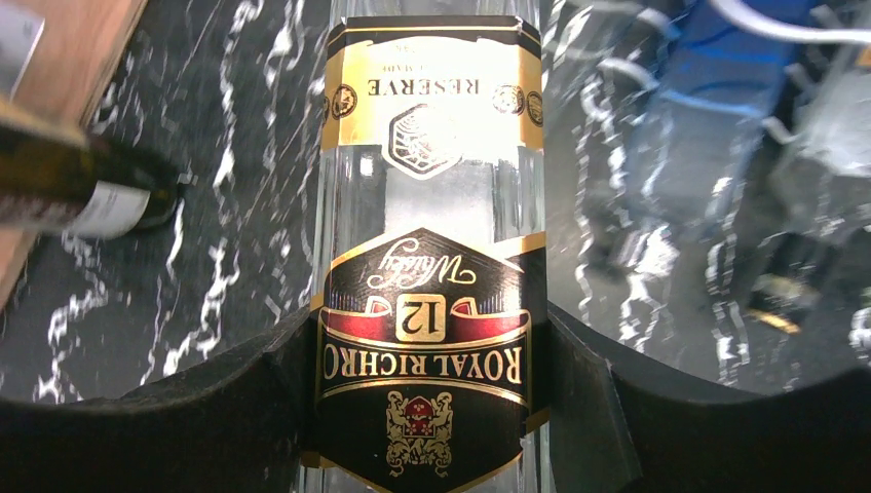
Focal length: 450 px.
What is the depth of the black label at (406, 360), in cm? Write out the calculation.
Real size: about 5.4 cm
Edge pixels: (317, 360), (533, 360)
Size in pixels = 533 - 317 = 216 px
Depth = focal length * real size / size in pixels = 450 * 5.4 / 216 = 11.2 cm
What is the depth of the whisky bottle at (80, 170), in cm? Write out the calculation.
Real size: about 6.3 cm
Edge pixels: (58, 232), (93, 136)
Size in pixels = sqrt((93 - 58)^2 + (232 - 136)^2) = 102 px
Depth = focal length * real size / size in pixels = 450 * 6.3 / 102 = 27.8 cm
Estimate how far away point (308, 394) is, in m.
0.114
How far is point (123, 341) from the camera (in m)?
0.357
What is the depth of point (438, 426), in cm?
10.3
